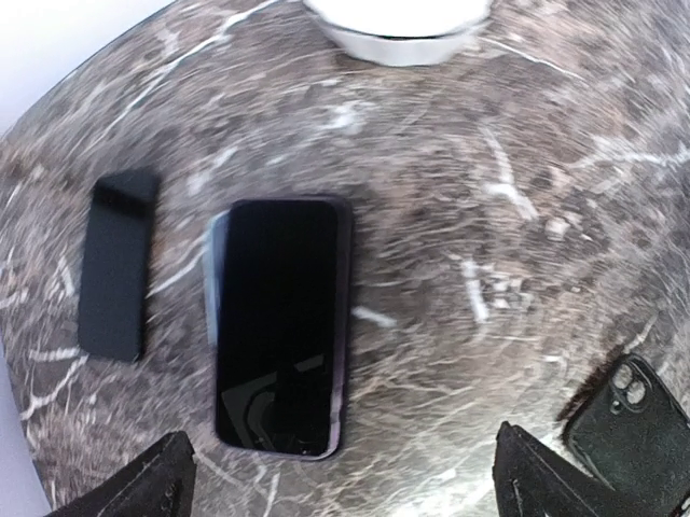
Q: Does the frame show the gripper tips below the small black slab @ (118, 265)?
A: yes
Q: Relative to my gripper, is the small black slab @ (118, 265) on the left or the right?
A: left
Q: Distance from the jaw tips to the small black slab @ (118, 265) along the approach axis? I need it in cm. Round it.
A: ~16 cm
